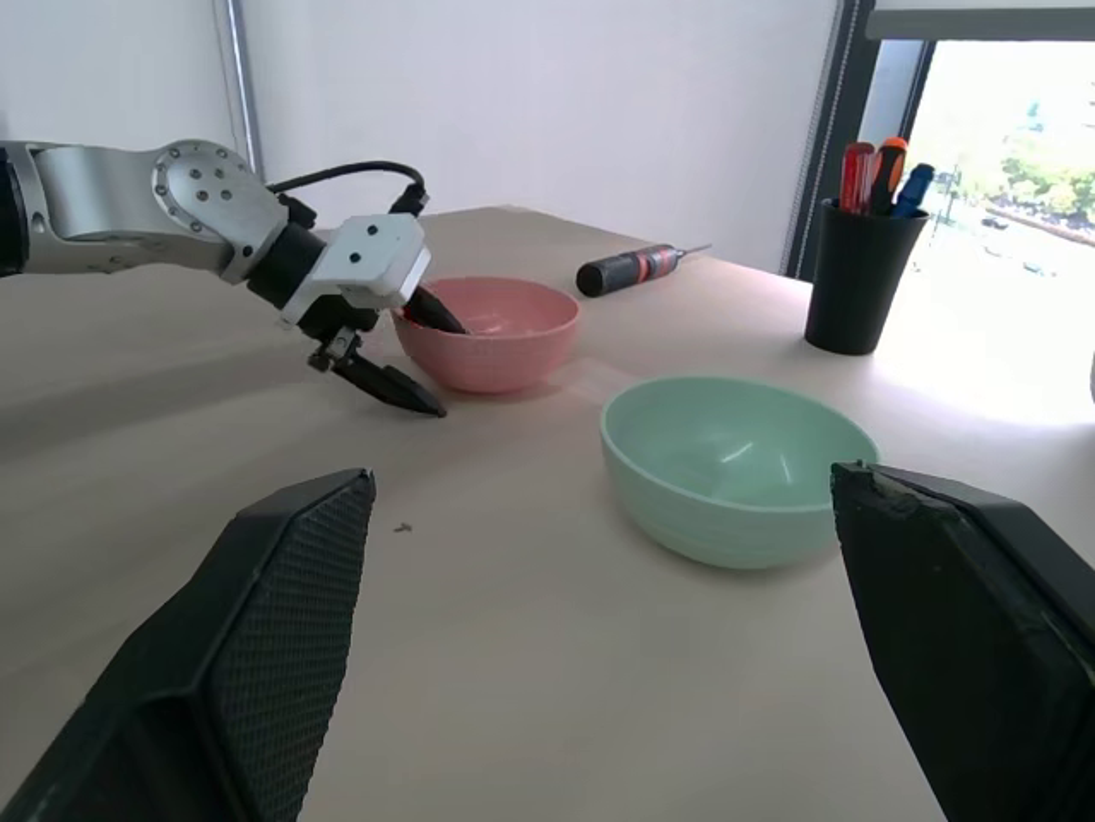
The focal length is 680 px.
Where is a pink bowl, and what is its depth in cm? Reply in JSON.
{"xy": [503, 367], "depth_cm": 42.4}
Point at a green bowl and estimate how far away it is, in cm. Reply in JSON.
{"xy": [716, 461], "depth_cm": 37.5}
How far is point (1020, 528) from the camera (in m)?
0.070
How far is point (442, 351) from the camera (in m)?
0.421
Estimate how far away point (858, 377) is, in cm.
51.5
